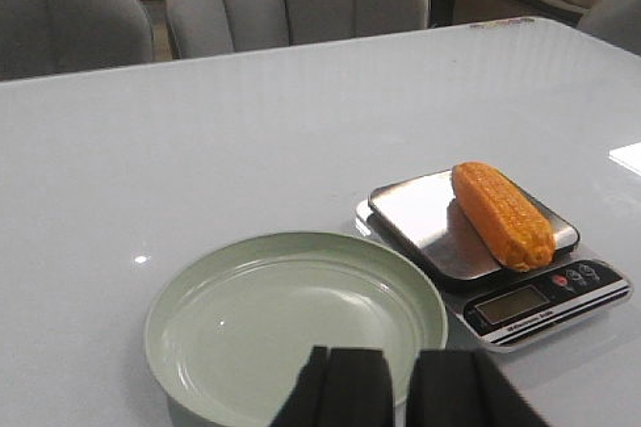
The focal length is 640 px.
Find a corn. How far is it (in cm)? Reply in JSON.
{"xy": [512, 227], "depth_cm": 45.8}
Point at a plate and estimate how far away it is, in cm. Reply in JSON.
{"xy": [235, 326], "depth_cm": 44.9}
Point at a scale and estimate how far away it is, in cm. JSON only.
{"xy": [512, 309], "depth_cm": 46.3}
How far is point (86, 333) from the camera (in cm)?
44.5
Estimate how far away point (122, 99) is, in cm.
75.7
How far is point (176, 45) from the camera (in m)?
1.048
